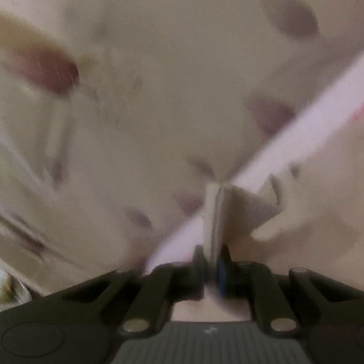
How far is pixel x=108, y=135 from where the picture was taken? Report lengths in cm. approx. 44.3 centimetres
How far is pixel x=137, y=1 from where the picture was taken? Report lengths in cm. approx. 27.5 centimetres
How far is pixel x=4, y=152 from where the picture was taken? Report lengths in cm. approx. 50.3 centimetres
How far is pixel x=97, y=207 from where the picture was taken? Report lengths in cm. approx. 58.5 centimetres
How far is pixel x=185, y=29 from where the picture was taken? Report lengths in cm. approx. 29.5 centimetres
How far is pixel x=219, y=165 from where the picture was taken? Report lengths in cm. approx. 42.5 centimetres
